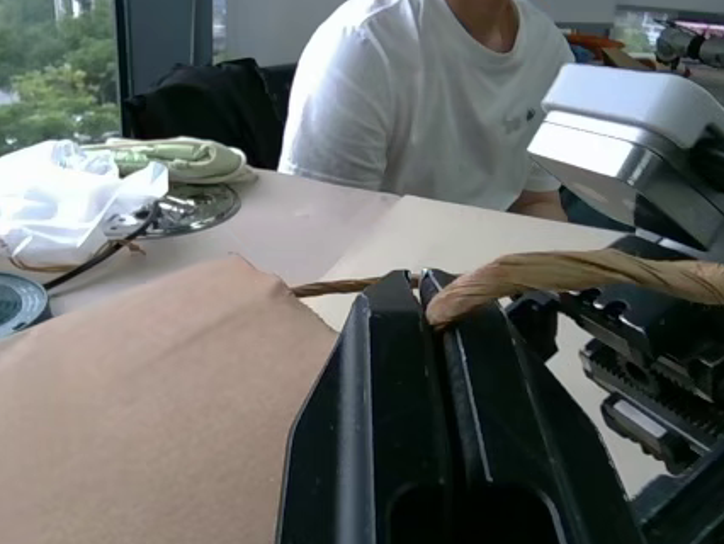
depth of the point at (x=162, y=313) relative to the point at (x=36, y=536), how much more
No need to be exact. 53 mm
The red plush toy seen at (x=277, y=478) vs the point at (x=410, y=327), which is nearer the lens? No red plush toy visible
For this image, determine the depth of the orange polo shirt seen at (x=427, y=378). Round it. No orange polo shirt in this image
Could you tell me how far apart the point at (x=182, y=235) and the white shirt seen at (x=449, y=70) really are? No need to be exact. 430 mm
